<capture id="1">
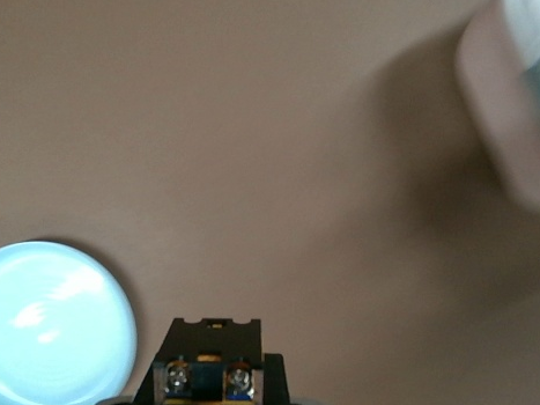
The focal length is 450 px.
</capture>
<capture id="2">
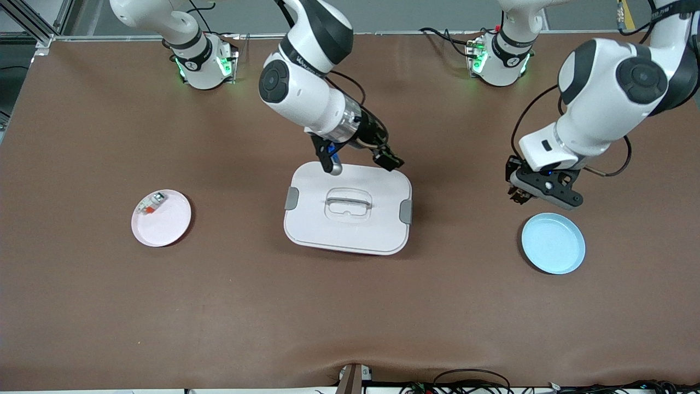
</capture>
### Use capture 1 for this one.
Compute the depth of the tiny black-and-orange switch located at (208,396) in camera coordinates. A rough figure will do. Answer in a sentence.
Seen from the camera, the tiny black-and-orange switch located at (208,396) lies at a depth of 11 centimeters.

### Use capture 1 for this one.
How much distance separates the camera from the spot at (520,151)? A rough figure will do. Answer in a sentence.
The spot at (520,151) appears at a camera distance of 38 centimeters.

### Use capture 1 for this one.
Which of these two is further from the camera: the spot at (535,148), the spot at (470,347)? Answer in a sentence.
Of the spot at (535,148) and the spot at (470,347), the more distant from the viewpoint is the spot at (470,347).

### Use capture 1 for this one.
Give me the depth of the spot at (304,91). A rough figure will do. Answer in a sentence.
The camera depth at the spot at (304,91) is 43 centimeters.

